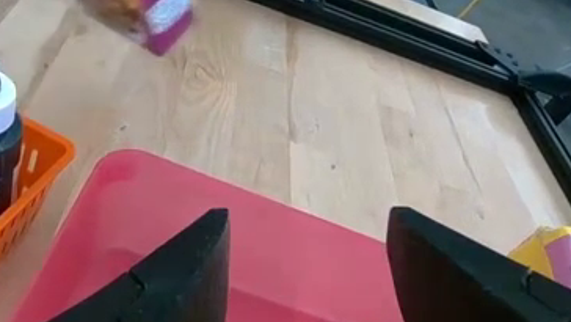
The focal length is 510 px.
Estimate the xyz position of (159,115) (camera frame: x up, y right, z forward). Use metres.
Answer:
(0.033, -0.093, 0.365)

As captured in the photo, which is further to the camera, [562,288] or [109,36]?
[109,36]

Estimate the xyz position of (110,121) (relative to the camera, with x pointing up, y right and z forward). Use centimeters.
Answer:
(2.7, -12.1, 34.2)

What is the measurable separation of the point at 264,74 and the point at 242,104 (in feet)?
0.187

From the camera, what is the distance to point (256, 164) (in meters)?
0.372

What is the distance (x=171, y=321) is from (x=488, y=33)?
3496mm

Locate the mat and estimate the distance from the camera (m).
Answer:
[272, 280], 0.291 m

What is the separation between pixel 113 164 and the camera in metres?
0.236

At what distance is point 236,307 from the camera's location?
0.935 feet

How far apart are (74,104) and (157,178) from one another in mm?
131

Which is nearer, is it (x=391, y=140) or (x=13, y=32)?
(x=13, y=32)

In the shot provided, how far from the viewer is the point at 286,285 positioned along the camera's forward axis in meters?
0.293

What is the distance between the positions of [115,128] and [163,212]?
104mm

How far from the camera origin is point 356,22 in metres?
0.576

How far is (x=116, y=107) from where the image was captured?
1.161 feet

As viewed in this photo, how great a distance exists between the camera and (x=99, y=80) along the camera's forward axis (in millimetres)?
366

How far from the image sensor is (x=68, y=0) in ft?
1.367
